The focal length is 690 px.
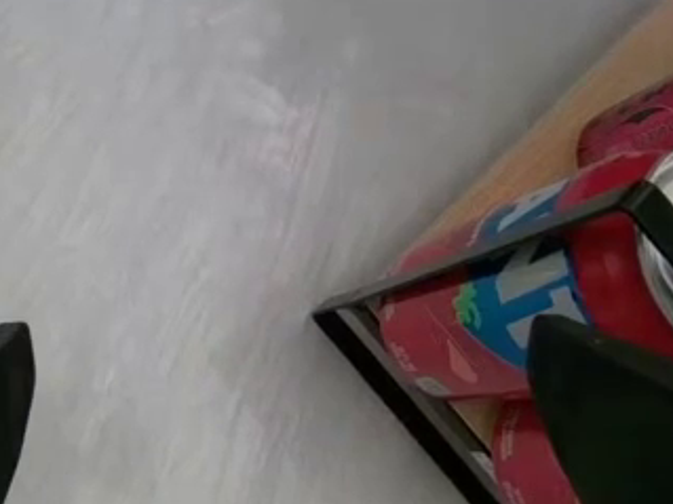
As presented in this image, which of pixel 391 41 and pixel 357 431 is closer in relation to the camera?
pixel 357 431

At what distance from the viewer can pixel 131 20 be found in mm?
307

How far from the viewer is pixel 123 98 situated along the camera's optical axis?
0.971 feet

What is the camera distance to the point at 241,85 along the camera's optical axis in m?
0.32

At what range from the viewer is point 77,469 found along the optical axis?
252mm

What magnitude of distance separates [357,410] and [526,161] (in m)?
0.14

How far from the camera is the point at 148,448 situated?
0.27 m

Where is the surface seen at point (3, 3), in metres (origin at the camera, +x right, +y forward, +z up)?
(-0.148, 0.281, 0.112)

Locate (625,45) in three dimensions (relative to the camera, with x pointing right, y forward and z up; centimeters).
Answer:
(14.1, 36.7, 10.3)

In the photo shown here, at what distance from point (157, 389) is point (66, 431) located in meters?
0.04

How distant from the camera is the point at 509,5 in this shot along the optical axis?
1.352 ft

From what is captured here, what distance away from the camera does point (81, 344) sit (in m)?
0.26

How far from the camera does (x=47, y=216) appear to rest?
269 mm

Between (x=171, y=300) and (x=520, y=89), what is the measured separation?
0.23 metres

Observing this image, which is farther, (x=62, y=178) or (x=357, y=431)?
(x=357, y=431)

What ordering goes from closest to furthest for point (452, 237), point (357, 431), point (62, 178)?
point (452, 237), point (62, 178), point (357, 431)

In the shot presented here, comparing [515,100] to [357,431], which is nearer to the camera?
[357,431]

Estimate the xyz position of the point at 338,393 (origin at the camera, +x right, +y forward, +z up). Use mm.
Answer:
(0, 309, -63)

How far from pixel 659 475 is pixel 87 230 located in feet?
0.78

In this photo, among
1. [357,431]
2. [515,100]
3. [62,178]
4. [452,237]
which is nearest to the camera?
[452,237]

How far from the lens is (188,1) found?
0.32 metres

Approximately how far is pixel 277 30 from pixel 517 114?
142 mm
